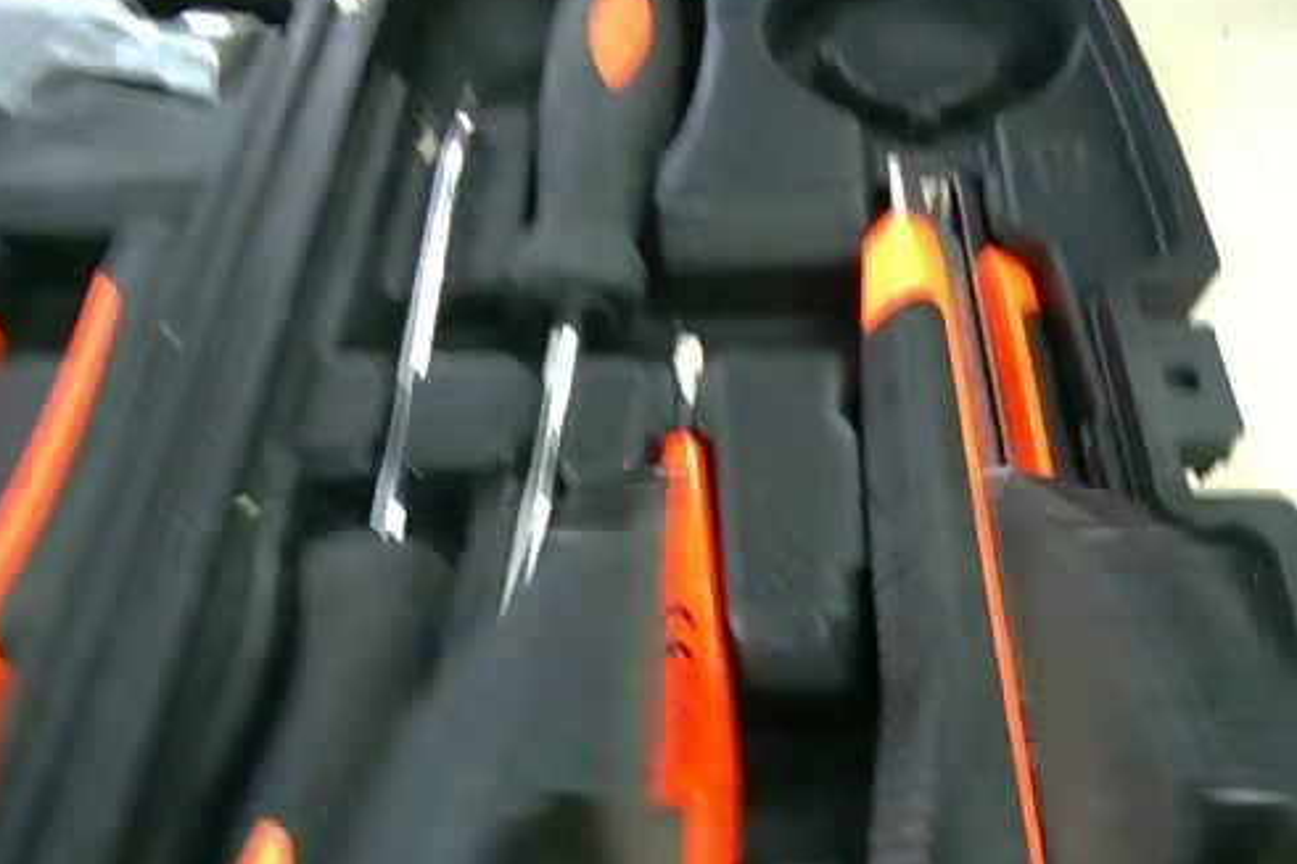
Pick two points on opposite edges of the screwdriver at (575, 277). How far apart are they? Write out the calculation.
Actual size ≈ 2.0 cm
Endpoints: (509, 267), (642, 289)
Apparent size = sqrt((642 - 509)^2 + (289 - 267)^2) = 135 px
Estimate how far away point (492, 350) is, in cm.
16.2
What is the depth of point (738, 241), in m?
0.17
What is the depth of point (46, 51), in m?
0.20
